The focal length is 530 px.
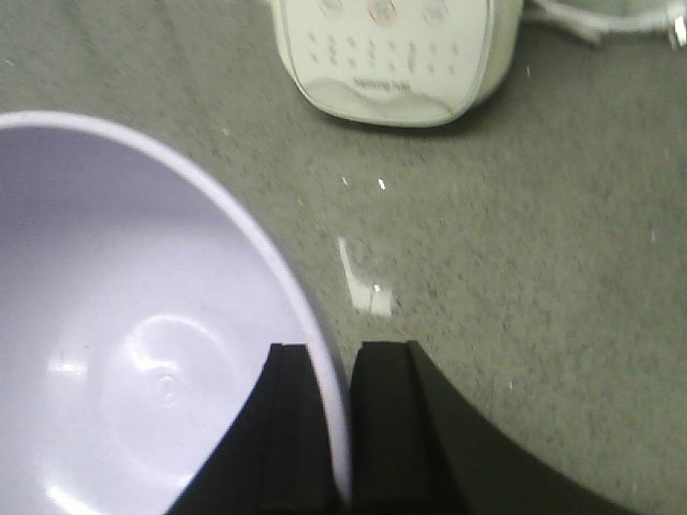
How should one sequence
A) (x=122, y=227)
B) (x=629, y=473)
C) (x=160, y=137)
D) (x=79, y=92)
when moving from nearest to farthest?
(x=122, y=227) → (x=629, y=473) → (x=160, y=137) → (x=79, y=92)

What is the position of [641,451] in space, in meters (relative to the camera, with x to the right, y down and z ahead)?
(0.168, 0.119, 0.304)

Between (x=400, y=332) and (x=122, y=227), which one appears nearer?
(x=122, y=227)

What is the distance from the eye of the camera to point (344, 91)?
42.8cm

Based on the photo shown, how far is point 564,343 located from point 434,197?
0.472ft

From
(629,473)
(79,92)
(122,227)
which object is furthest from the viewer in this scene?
(79,92)

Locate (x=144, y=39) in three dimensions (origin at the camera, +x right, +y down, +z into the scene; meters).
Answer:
(-0.210, -0.213, 0.569)

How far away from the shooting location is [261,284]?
0.451 ft

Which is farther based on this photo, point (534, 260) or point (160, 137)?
point (160, 137)

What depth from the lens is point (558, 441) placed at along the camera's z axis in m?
0.307

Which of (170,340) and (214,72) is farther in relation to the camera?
(214,72)

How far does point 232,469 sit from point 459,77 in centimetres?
37.3

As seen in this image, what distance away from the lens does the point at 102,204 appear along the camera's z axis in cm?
13.6

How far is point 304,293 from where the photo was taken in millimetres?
100

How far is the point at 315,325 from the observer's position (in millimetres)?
96

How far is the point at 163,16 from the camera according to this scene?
592mm

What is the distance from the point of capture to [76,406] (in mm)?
158

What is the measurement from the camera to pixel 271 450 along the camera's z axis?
78 millimetres

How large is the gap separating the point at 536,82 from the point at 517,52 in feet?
0.152

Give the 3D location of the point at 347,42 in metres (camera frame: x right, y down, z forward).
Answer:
(0.003, -0.145, 0.393)

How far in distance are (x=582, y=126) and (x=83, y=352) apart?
435 mm

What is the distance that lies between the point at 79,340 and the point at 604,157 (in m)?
0.418

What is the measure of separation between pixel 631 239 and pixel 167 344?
35.2 centimetres
